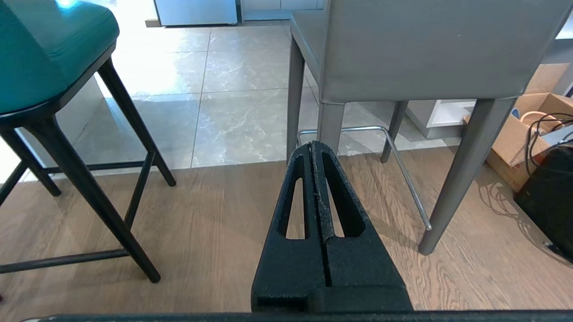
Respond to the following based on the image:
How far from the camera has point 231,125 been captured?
4.416 feet

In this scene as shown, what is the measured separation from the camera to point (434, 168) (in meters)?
1.163

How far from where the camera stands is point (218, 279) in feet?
2.656

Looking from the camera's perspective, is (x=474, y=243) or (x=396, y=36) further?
(x=474, y=243)

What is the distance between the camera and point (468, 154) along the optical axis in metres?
0.634

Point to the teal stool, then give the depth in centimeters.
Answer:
[40, 58], 42.9 centimeters

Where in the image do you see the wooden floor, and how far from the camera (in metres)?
(214, 214), 0.973 metres

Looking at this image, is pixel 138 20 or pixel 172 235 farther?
pixel 138 20

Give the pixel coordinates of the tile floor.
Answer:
(148,49)

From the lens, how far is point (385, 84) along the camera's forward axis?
1.588ft

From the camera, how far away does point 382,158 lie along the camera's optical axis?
3.850 ft

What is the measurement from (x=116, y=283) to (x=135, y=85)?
1.187 meters

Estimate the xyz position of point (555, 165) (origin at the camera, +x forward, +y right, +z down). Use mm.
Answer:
(889, 830, 11)

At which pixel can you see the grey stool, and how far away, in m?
[429, 49], 0.451 m

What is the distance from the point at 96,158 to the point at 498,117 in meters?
1.340

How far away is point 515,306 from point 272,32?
2184 mm

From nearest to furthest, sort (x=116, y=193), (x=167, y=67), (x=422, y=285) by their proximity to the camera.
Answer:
(x=422, y=285) < (x=116, y=193) < (x=167, y=67)

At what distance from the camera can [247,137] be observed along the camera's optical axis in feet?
4.232

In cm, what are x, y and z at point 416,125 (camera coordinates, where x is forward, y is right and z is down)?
(134.8, 59.8, -17.0)

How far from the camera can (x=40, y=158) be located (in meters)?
1.022

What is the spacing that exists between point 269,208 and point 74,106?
1001 millimetres
